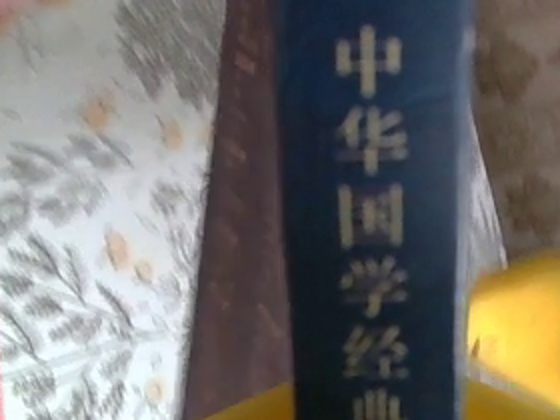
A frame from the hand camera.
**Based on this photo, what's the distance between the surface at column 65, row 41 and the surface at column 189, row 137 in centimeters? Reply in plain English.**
Straight-line distance, the surface at column 65, row 41 to the surface at column 189, row 137: 8.3 cm.

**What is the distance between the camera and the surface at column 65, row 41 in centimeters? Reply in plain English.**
The z-distance from the camera to the surface at column 65, row 41 is 35.7 cm.

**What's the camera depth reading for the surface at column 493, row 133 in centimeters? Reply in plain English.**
Along the camera's viewing axis, the surface at column 493, row 133 is 75.0 cm out.

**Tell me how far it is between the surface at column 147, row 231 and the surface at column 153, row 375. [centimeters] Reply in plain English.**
The estimated distance from the surface at column 153, row 375 to the surface at column 147, row 231 is 6.6 cm.

